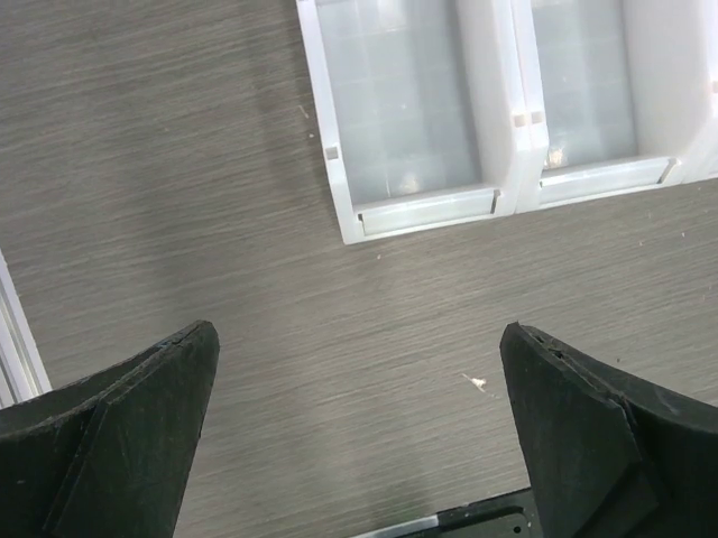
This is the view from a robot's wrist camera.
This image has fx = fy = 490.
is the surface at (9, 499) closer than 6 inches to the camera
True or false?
true
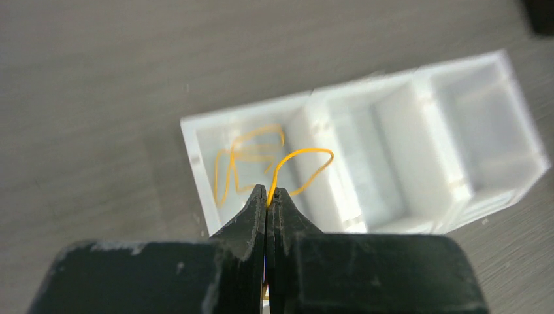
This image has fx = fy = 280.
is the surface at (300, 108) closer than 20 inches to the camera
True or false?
true
